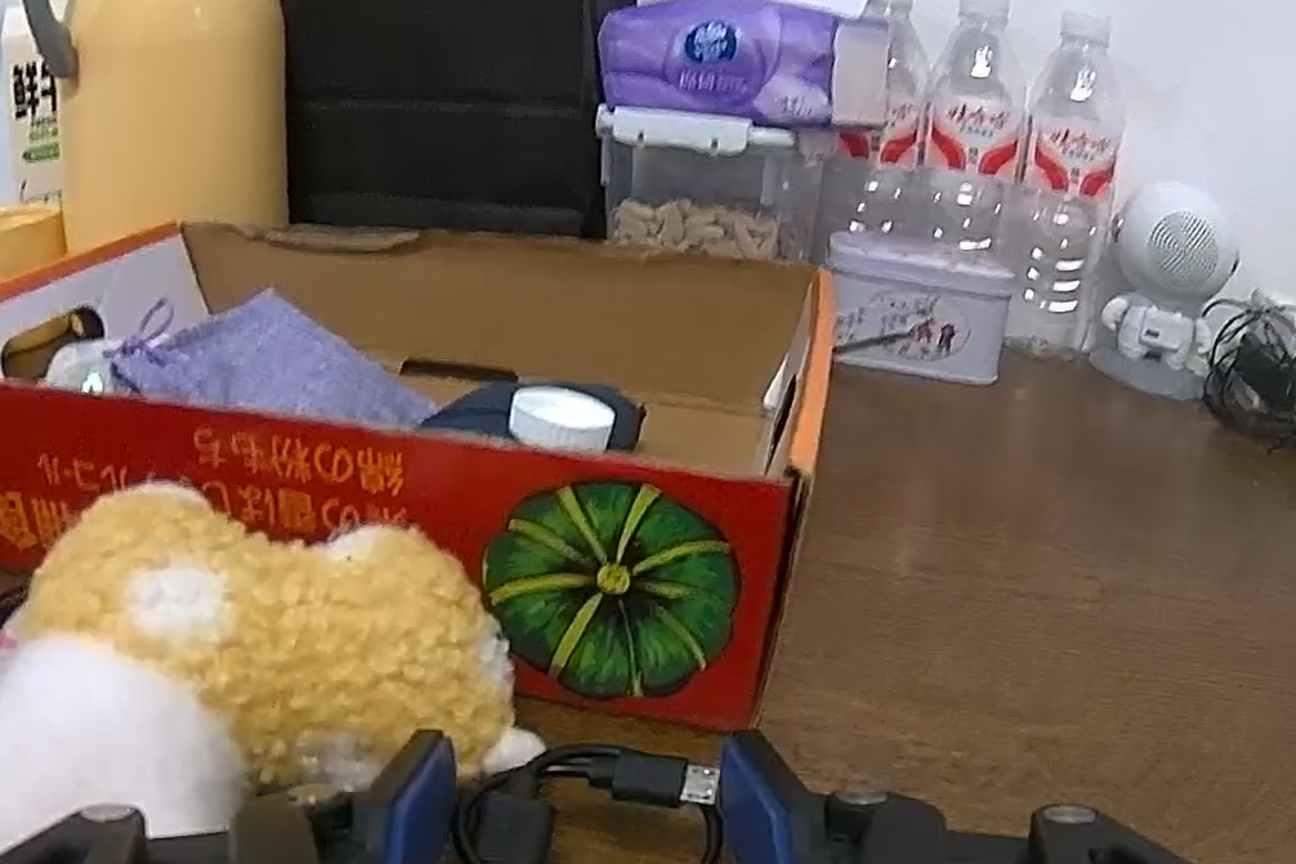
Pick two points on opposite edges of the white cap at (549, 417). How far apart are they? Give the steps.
Actual span ≈ 3.0 cm
Edges: (509, 413), (613, 424)
Span in the image = √((613 - 509)² + (424 - 413)²) = 105 px
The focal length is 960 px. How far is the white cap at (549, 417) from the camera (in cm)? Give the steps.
Depth = focal length × actual span / span in the image = 960 × 3.0 / 105 = 27.4 cm
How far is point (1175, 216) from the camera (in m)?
0.475
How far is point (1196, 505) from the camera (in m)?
0.371
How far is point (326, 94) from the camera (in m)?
0.553
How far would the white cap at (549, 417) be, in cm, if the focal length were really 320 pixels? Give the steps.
Depth = focal length × actual span / span in the image = 320 × 3.0 / 105 = 9.1 cm
